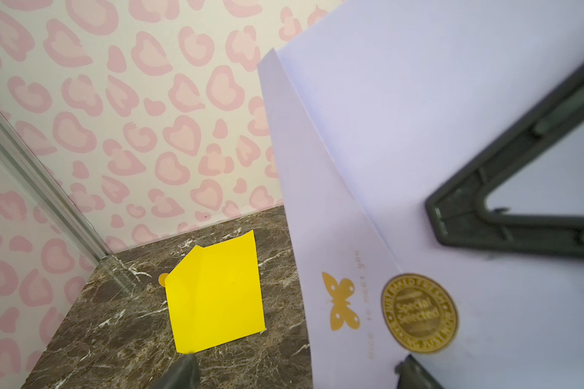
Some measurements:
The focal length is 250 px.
From the hand camera's perspective, the gold seal at (x=422, y=337) is offset from the gripper centerline by 2 cm up.
Right now, the yellow envelope at (x=213, y=288) is 36 cm from the gripper tips.
Relative to the end effector, the gold seal at (x=422, y=337) falls on the right.
